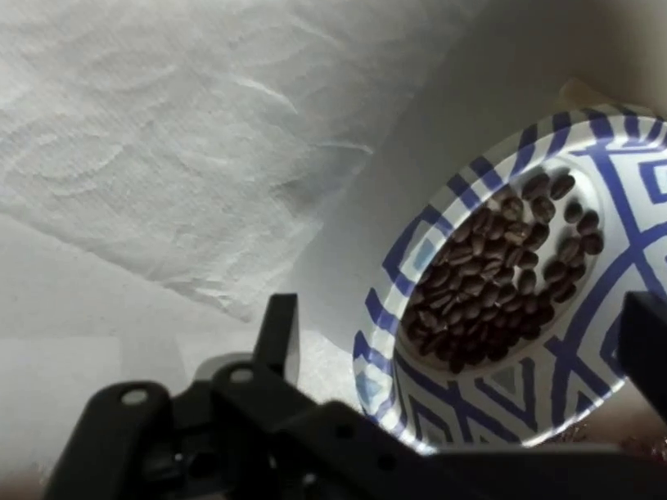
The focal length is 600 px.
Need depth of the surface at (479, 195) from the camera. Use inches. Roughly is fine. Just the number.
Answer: 7
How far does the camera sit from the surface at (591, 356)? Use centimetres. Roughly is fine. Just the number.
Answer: 25
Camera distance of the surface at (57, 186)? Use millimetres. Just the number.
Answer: 158
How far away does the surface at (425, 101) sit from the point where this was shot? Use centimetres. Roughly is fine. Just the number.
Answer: 19
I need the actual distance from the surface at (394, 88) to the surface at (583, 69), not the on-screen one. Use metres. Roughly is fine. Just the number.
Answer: 0.07
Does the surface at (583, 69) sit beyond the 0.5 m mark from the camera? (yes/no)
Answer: No.
